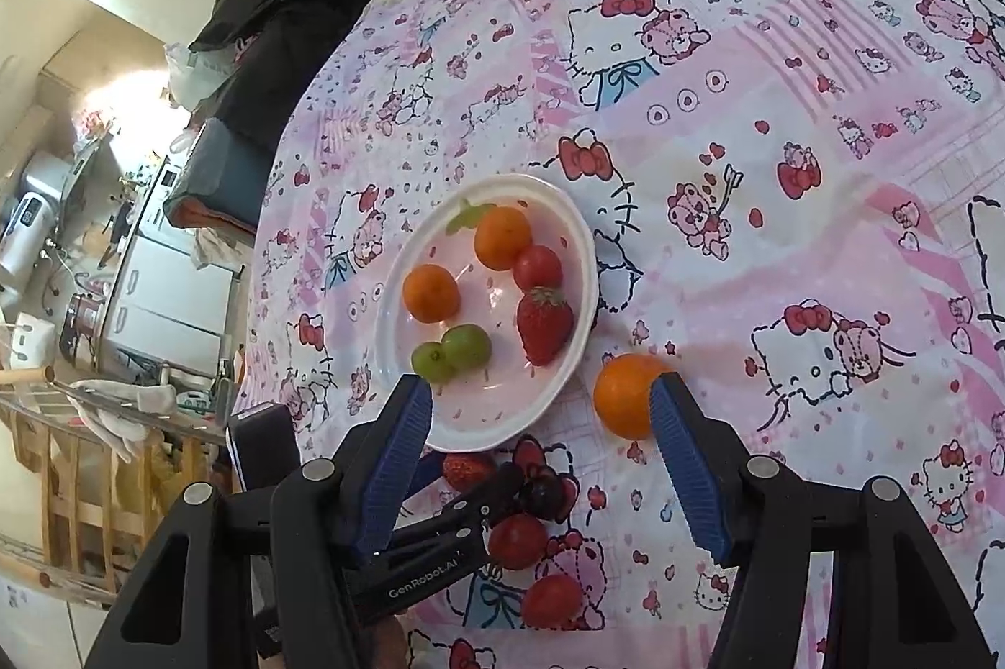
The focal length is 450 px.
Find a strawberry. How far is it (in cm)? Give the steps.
Location: (543, 318)
Endpoints: (519, 333), (574, 315)
Size in the image = √((574 − 519)² + (333 − 315)²) = 58 px
Actual size ≈ 3.4 cm
Depth = focal length × actual size / size in the image = 450 × 3.4 / 58 = 26.4 cm
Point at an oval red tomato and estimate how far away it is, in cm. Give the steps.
Location: (535, 269)
Endpoints: (512, 270), (561, 263)
Size in the image = √((561 − 512)² + (270 − 263)²) = 49 px
Actual size ≈ 3.1 cm
Depth = focal length × actual size / size in the image = 450 × 3.1 / 49 = 28.5 cm
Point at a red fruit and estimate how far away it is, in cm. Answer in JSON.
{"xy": [520, 539], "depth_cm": 20.5}
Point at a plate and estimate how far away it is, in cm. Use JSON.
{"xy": [479, 408], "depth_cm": 28.7}
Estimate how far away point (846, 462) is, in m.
0.139
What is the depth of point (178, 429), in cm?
109.4
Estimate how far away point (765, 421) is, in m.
0.171
